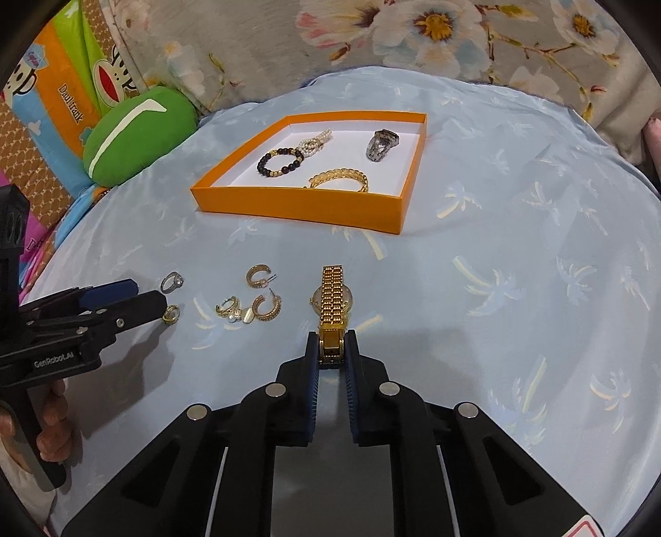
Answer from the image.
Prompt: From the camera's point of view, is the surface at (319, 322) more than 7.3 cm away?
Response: Yes

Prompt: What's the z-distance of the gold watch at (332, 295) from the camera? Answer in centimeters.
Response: 14 cm

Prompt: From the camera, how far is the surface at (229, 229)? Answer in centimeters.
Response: 21 cm

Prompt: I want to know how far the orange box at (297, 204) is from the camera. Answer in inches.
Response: 7 in

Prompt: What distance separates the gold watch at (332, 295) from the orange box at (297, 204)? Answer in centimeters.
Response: 8 cm

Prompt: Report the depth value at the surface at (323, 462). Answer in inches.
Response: 4 in

